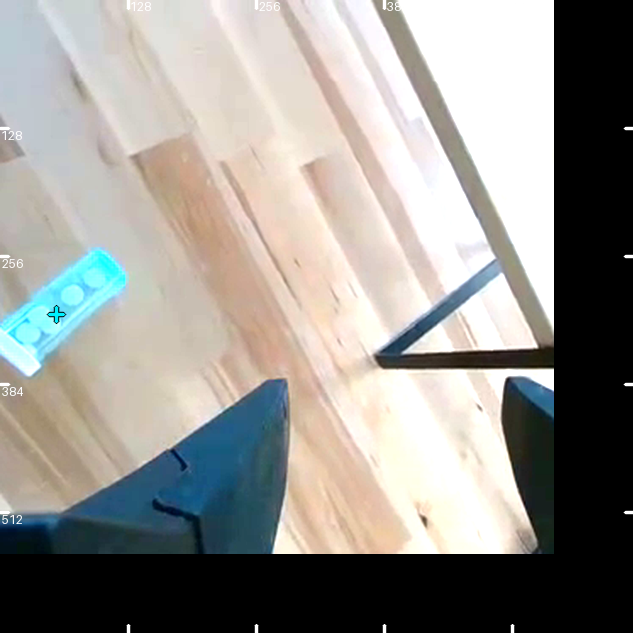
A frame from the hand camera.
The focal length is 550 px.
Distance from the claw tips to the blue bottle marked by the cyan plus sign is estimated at 22 cm.
